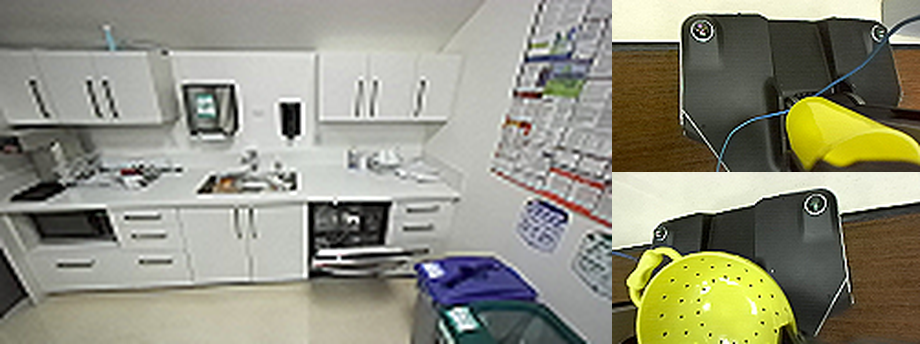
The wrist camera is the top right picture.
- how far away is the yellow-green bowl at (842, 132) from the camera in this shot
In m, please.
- 0.15 m from the camera.
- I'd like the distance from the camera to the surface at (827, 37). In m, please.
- Roughly 0.52 m from the viewpoint.
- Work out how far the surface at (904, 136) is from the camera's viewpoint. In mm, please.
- Close to 141 mm.
